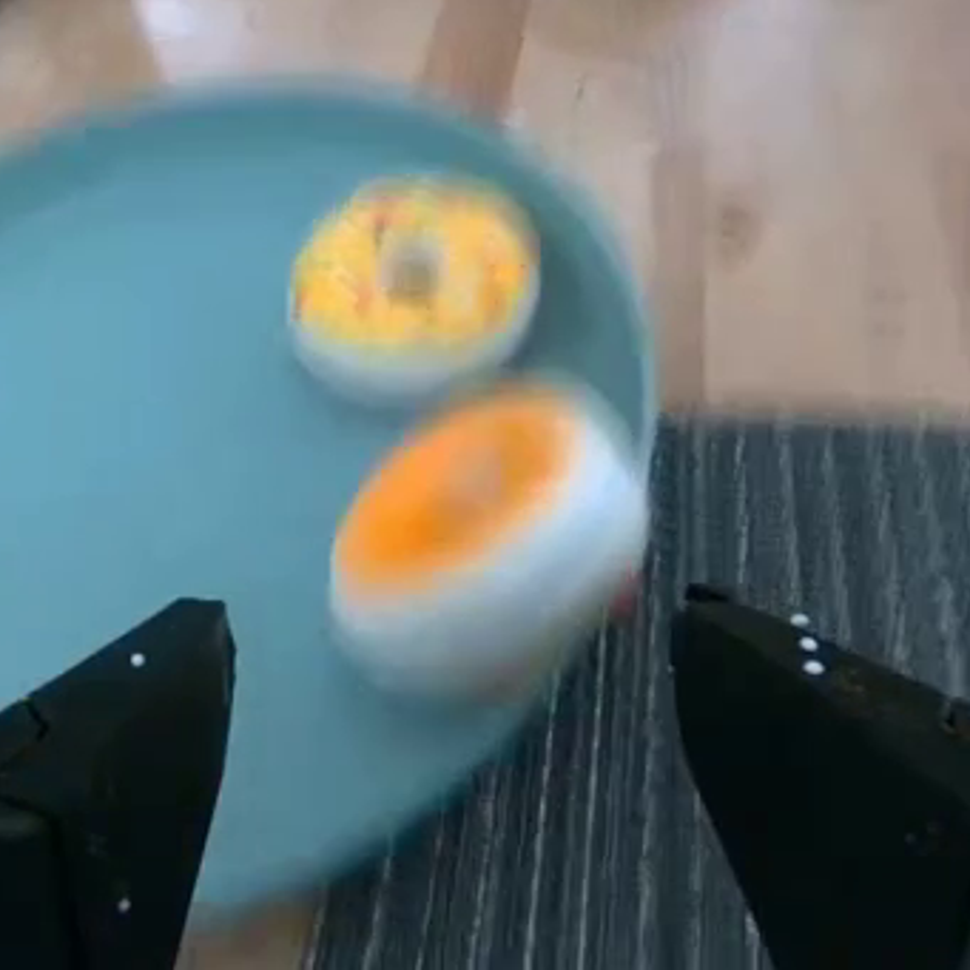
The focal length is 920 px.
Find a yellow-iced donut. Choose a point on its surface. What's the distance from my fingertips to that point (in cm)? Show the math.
Where the fingertips would meet: pixel (451, 621), depth ~ 10.9 cm
Yellow-iced donut: pixel (411, 291), depth ~ 17.3 cm
Ahead = object depth - fingertip depth = 17.3 - 10.9 = 6.4 cm
Right of the fingertips ~ -0.1 cm
Down from the fingertips ~ -5.1 cm
Straight-line distance = sqrt(ahead**2 + right**2 + down**2) = sqrt(6.4**2 + (-0.1)**2 + (-5.1)**2) = 8.2 cm
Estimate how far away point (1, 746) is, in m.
0.066
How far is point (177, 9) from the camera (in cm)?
28.8
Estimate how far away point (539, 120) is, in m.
0.224
